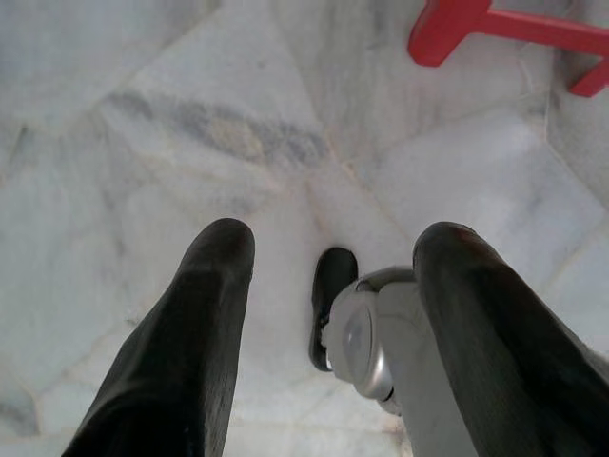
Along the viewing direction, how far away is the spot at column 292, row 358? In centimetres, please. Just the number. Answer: 63.8
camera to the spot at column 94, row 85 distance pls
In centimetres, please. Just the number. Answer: 66.0
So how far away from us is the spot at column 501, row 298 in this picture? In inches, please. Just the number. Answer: 2.7
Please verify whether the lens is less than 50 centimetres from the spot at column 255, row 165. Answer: Nope
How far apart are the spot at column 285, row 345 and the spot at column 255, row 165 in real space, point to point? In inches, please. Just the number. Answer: 11.9
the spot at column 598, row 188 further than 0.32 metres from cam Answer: Yep
